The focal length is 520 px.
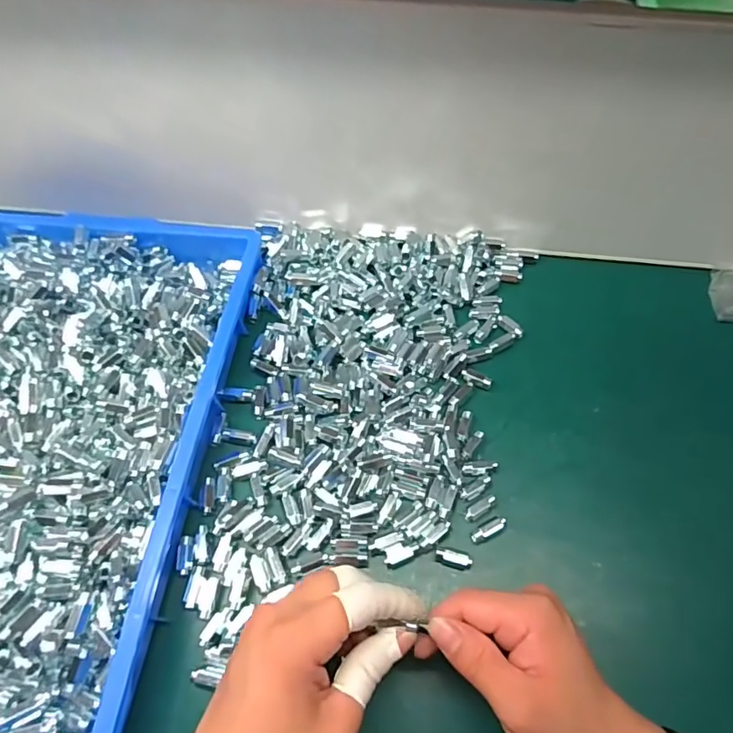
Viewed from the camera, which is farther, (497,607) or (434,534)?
(434,534)

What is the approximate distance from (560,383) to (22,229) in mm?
524

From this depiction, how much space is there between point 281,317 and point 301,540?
20.7cm

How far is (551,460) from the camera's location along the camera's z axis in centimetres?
41.6

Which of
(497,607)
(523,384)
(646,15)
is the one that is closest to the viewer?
(497,607)

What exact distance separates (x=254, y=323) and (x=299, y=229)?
0.12m

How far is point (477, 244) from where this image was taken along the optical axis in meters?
0.51

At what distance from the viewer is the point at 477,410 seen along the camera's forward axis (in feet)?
1.44

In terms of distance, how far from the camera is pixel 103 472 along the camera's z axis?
0.40 meters

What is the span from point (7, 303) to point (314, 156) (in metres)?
0.29

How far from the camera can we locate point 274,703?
24.3 cm

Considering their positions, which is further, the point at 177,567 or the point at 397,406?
the point at 397,406

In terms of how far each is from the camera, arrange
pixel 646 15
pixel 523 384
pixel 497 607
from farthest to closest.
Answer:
pixel 523 384, pixel 646 15, pixel 497 607

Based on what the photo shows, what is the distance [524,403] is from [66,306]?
40.2 centimetres

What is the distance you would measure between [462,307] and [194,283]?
24.6cm

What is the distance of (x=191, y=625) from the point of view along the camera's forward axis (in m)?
0.37

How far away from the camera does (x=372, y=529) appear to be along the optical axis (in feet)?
1.27

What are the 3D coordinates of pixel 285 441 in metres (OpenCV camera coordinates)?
(-0.063, 0.061, 0.419)

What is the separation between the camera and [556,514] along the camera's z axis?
0.40 metres

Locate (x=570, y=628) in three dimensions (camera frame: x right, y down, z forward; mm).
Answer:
(118, 151, 283)

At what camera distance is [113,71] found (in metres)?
0.51

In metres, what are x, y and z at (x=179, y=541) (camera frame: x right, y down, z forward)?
(-0.137, 0.130, 0.396)

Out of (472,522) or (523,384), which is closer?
(472,522)
